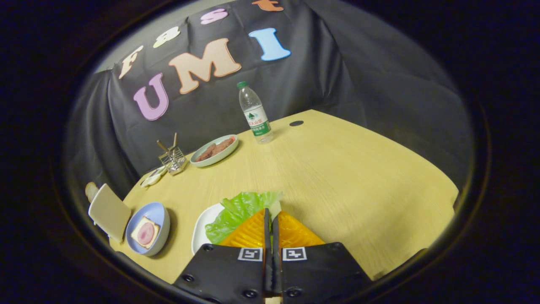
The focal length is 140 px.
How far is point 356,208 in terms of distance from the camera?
15.5 centimetres

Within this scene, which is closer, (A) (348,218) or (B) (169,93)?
(A) (348,218)

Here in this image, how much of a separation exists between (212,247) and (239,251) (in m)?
0.018

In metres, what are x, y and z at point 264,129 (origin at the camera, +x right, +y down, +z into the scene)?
(-0.028, -0.104, 0.441)

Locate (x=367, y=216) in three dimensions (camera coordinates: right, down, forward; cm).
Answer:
(12.5, 9.0, 13.5)

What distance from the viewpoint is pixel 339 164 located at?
25.3cm

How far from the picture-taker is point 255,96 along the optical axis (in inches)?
15.66

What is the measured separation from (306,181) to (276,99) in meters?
0.615

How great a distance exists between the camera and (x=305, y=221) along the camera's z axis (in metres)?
0.169

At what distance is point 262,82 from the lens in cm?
64.7

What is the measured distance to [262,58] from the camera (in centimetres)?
56.5

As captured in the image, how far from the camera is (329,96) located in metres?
0.689

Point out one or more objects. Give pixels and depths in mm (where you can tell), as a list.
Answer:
- pale green plate [211, 158]: 419 mm
- leafy greens [240, 211]
- bread slice [143, 234]
- white tray [202, 230]
- small white dish [152, 177]

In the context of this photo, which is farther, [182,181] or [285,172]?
[182,181]

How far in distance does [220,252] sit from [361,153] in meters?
0.304

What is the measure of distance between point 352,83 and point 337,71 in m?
0.119

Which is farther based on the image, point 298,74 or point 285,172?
point 298,74

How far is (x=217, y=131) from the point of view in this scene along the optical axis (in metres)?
0.760
